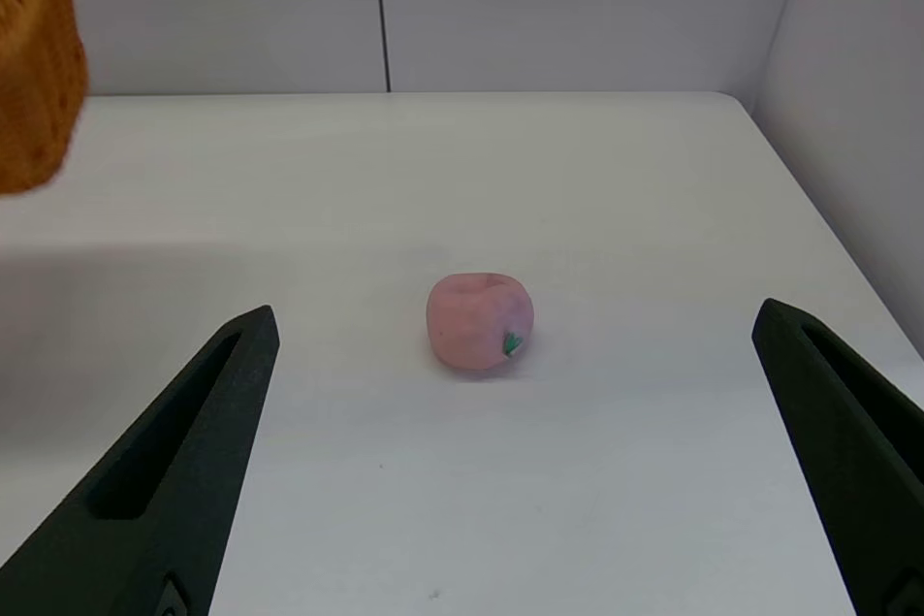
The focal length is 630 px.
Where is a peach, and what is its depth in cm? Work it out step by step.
Position in the image: (480, 320)
Opposite edges: (427, 324), (533, 324)
Apparent span = 533 − 427 = 106 px
Actual span ≈ 6.4 cm
Distance = focal length × actual span / apparent span = 630 × 6.4 / 106 = 38.0 cm
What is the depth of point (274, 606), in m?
0.290
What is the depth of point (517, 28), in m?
0.629
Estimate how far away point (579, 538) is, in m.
0.310
